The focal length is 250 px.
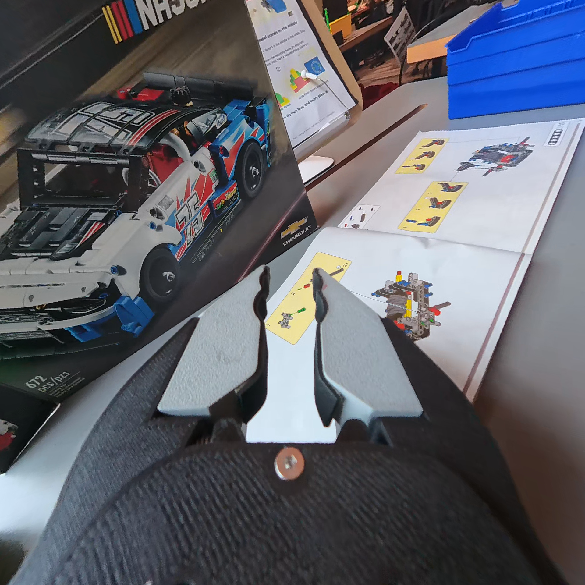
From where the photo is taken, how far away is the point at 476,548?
0.131ft

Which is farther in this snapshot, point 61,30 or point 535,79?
point 535,79

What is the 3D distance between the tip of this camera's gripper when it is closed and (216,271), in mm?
176

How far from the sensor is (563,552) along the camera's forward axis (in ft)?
0.356

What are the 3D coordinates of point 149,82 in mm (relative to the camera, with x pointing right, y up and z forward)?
(-112, 165, 192)

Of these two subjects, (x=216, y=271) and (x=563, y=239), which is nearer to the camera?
(x=563, y=239)

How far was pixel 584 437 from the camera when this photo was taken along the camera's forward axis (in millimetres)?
129

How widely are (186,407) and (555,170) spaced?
15.29 inches

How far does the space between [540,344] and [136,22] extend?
35.5cm

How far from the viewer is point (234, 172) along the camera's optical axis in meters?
0.256

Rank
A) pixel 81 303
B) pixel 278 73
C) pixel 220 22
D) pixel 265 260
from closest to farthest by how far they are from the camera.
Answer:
1. pixel 220 22
2. pixel 81 303
3. pixel 265 260
4. pixel 278 73

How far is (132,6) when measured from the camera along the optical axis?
168mm

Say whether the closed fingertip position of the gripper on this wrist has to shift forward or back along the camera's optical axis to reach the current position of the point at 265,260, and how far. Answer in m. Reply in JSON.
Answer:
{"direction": "forward", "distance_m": 0.174}

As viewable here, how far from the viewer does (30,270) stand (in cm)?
21.4

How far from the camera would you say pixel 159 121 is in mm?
208

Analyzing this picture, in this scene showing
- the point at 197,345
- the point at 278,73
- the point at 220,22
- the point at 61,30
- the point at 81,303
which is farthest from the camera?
the point at 278,73

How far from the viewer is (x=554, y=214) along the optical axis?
22.5cm

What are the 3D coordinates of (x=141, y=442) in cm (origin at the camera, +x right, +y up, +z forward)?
(-3.5, -3.5, 5.7)

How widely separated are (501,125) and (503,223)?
0.242 meters

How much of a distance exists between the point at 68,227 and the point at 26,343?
0.126m

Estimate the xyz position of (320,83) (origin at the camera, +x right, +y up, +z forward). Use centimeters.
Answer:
(4.5, 33.4, 39.3)

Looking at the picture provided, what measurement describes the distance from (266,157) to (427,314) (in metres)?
0.221

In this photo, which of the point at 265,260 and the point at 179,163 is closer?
the point at 179,163

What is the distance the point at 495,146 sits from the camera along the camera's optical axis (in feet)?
1.043

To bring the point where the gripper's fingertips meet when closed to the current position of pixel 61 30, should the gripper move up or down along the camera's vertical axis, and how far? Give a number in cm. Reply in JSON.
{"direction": "up", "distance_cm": 15.5}

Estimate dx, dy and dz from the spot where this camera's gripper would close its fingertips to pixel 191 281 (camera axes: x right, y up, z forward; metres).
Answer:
(-0.120, -0.002, 0.140)
